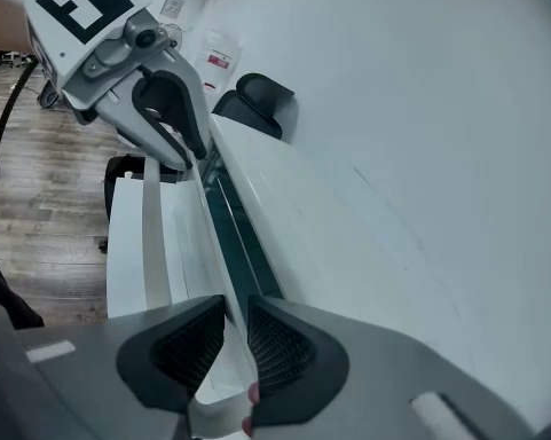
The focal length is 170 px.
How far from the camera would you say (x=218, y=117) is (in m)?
0.225

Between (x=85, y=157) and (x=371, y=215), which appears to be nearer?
(x=371, y=215)

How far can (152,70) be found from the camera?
9.3 centimetres

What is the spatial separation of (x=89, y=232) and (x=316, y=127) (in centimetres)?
141.1

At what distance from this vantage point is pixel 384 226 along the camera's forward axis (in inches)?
18.77

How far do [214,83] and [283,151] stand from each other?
4.571 ft

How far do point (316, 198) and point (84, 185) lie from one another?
1.636 metres

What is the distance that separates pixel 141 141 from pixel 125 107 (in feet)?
0.107

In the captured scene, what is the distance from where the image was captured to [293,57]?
67.3 centimetres

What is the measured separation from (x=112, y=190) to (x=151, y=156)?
0.806 meters

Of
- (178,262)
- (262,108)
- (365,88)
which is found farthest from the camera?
(262,108)

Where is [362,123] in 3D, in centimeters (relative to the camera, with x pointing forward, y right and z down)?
(50.6, 29.6, -30.7)

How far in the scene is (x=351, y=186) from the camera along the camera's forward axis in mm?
545

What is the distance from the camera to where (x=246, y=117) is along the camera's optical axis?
0.756 metres

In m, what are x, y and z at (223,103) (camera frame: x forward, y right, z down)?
(0.840, -0.275, -0.674)

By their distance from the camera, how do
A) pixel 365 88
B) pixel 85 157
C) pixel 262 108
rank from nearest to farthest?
pixel 365 88 → pixel 262 108 → pixel 85 157

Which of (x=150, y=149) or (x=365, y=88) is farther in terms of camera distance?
(x=365, y=88)

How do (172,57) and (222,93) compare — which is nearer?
(172,57)

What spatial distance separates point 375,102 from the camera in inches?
18.41

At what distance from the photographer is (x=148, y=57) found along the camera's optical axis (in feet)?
0.281

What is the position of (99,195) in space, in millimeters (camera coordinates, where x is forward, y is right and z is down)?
(871, -1305, -170)

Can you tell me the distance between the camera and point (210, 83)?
1098 mm

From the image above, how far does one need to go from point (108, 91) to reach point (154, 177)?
8.4 cm
